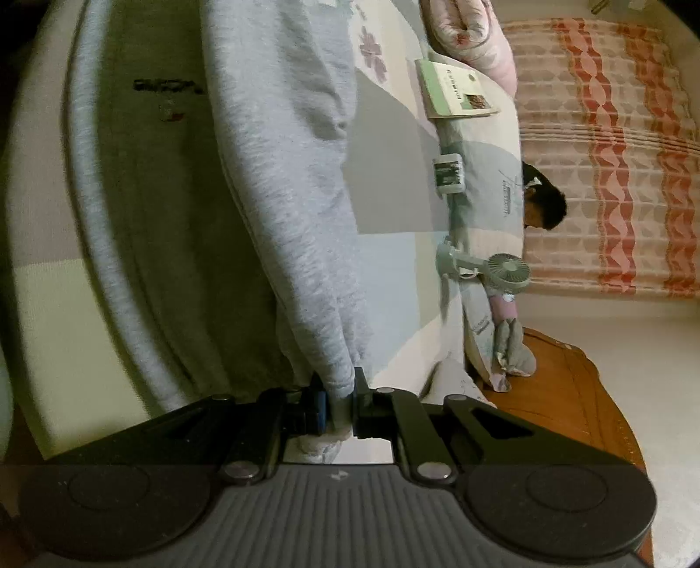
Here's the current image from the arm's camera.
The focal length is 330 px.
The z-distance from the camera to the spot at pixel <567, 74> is 1586 millimetres.
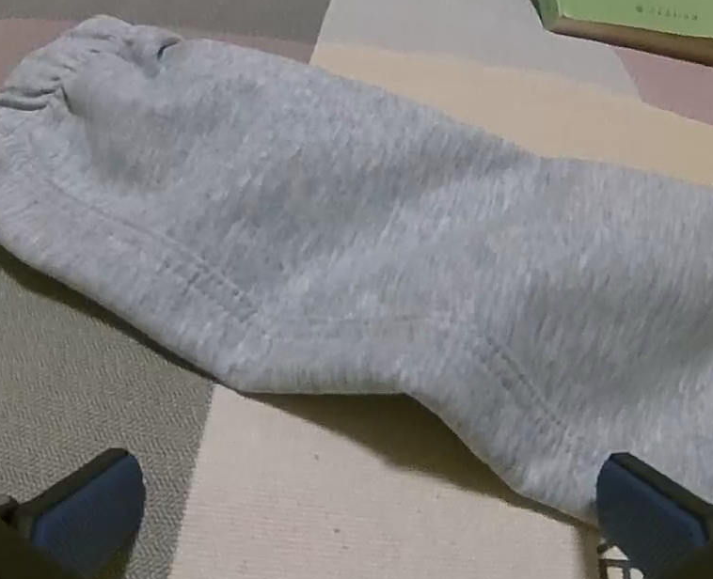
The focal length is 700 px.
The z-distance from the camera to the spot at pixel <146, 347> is 180 millimetres.
